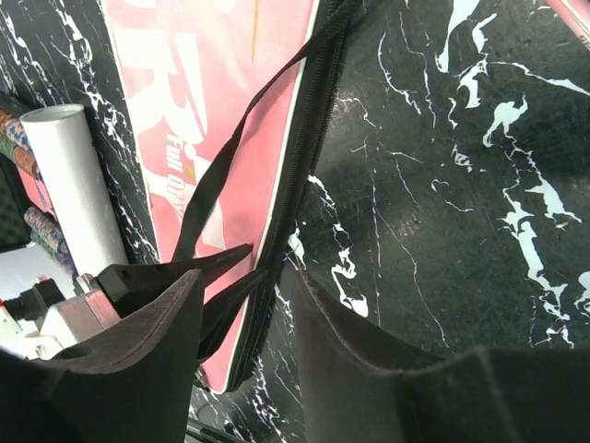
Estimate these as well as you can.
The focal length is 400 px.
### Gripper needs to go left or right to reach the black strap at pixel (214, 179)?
Left.

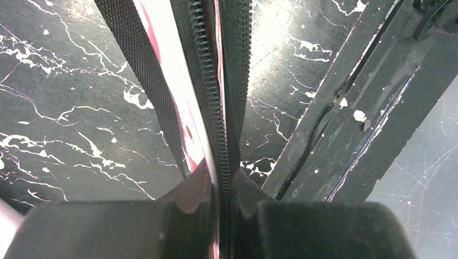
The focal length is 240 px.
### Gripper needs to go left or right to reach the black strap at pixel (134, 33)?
Left.

